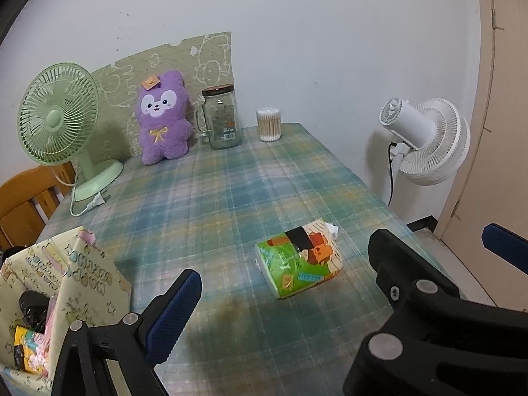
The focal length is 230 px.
open gripper how much for the cotton swab tub seen at (268, 124), in inches? Digits only.
=> 2.2
What distance separates the white floor fan seen at (426, 141) from the cotton swab tub seen at (268, 124), in inches? Digits only.
=> 17.5
How far does the camera sit from the purple plush bunny seen at (163, 117), in inches? Digits only.
=> 16.2
distance camera the cotton swab tub seen at (268, 124)
(in inches) Digits only.
=> 19.1
Checking: how far is the white floor fan seen at (426, 141) from my camera right now, in inches? Digits only.
=> 21.5
